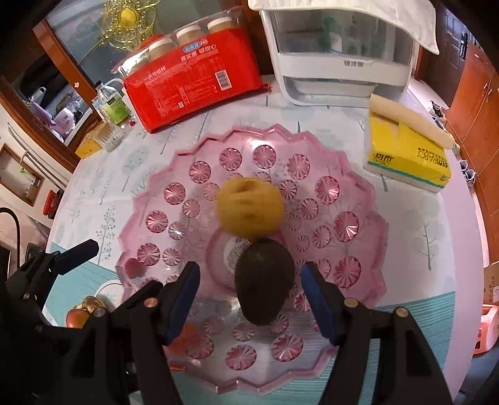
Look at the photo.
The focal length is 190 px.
If the dark bumpy avocado and the yellow tissue pack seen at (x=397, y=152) traded places, would the yellow tissue pack then be on the right or left of the dark bumpy avocado in the photo?

left

Which is nearer the right edge of the frame, the yellow tissue pack or the dark bumpy avocado?

the yellow tissue pack

Should someone behind the camera, looking the same way, grab the pink plate seen at (x=333, y=226) with their left or right hand if they want to reach across their body?

left

Would the centre of the photo get closer to the pink plate seen at (x=333, y=226) if the pink plate seen at (x=333, y=226) were nudged slightly rightward?

no

